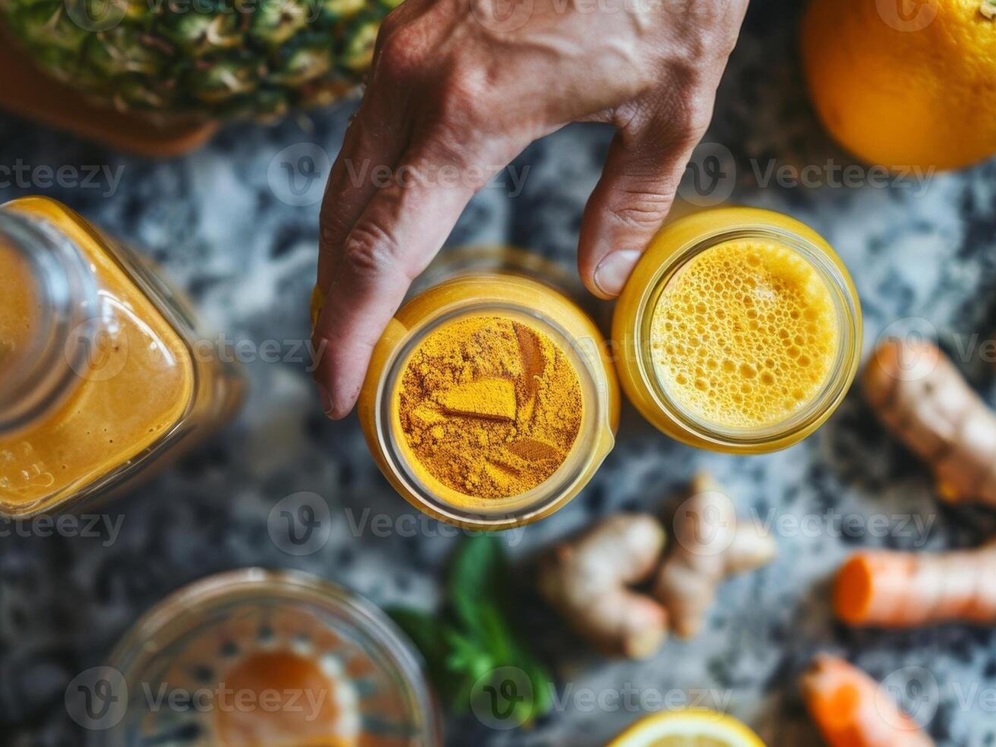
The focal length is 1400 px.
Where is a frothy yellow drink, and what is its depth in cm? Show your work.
Pixel: (745, 335)
Endpoints: (679, 407), (809, 262)
Size in pixels = sqrt((809 - 679)**2 + (407 - 262)**2) = 195 px
Physical size ~ 5.9 cm
Distance = focal length * physical size / size in pixels = 1400 * 5.9 / 195 = 42.4 cm
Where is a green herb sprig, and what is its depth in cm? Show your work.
Pixel: (480, 639)
Endpoints: (454, 551), (508, 723)
Size in pixels = sqrt((508 - 454)**2 + (723 - 551)**2) = 180 px
Physical size ~ 6.5 cm
Distance = focal length * physical size / size in pixels = 1400 * 6.5 / 180 = 50.6 cm
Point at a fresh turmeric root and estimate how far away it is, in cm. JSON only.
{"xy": [939, 587], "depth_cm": 50.9}
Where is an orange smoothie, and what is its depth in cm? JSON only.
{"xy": [99, 396], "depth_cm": 41.9}
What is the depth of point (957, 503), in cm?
52.2
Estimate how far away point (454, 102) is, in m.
0.398
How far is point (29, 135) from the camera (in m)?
0.517
